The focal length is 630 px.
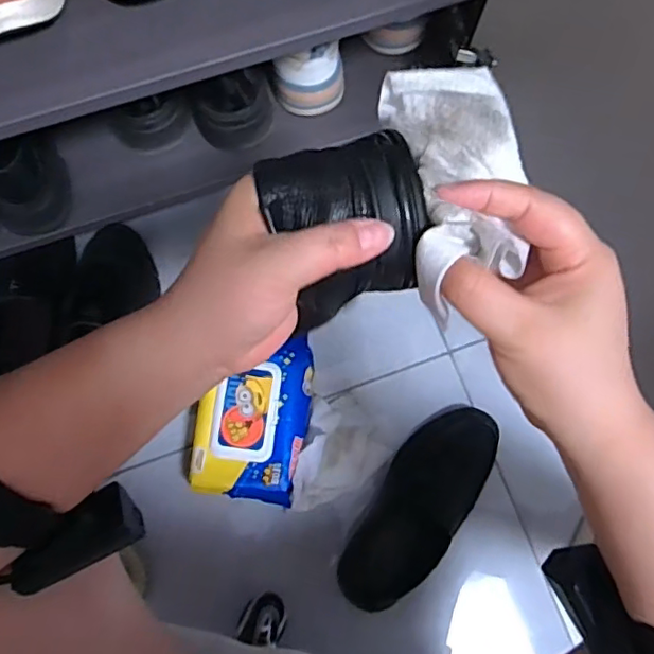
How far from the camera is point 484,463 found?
2.380 ft

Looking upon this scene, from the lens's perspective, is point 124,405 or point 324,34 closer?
point 124,405

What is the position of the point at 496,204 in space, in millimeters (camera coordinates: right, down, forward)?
(75, -55, 280)

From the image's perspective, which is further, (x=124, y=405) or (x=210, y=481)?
(x=210, y=481)

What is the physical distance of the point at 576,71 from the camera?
1.879 feet

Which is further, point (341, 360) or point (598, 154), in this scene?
point (341, 360)

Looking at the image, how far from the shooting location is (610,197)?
601 millimetres

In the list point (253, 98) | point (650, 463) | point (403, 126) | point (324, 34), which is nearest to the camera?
point (650, 463)

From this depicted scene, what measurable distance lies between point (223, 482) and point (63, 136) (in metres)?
0.415

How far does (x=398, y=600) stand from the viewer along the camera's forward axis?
725 mm

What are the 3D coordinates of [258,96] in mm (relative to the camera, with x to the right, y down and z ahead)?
(-75, -252, 686)

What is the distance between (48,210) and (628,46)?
0.594 m

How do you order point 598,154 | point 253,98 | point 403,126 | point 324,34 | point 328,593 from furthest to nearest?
point 328,593, point 253,98, point 598,154, point 324,34, point 403,126

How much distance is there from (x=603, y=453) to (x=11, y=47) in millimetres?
535

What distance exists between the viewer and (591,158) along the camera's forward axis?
1.971 feet

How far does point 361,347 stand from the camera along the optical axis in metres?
0.810

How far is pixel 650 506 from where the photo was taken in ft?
0.887

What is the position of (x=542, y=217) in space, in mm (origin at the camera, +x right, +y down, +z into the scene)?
(94, -48, 277)

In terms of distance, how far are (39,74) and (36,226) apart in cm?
21.3

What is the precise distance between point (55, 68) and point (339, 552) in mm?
593

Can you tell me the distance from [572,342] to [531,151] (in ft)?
1.379

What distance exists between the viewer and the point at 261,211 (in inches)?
11.00

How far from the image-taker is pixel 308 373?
2.448 feet
